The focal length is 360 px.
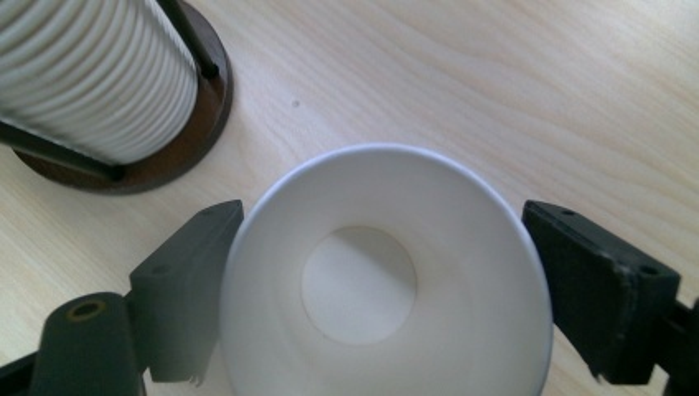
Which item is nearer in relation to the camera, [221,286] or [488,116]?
[221,286]

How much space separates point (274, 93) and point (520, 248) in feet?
0.46

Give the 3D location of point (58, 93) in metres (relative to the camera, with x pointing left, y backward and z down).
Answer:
(0.085, -0.105, -0.031)

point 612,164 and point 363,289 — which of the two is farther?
point 612,164

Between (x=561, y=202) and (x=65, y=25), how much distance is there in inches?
8.05

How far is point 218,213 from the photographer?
0.290 feet

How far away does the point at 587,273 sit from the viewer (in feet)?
0.24

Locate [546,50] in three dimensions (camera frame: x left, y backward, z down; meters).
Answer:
(-0.107, -0.190, -0.080)

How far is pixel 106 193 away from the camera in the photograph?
167 mm

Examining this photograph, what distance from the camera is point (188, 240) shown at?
0.250ft

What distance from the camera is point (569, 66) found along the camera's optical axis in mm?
189

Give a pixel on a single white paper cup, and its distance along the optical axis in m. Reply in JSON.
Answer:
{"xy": [383, 273], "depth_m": 0.156}

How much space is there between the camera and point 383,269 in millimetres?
157

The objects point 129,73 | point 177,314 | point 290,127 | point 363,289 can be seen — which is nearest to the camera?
point 177,314

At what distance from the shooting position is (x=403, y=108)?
7.17 inches

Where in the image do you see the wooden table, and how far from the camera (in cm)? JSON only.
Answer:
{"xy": [510, 91], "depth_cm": 18.6}

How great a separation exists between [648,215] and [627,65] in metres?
0.08

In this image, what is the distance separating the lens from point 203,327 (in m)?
0.07

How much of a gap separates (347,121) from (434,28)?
0.231ft
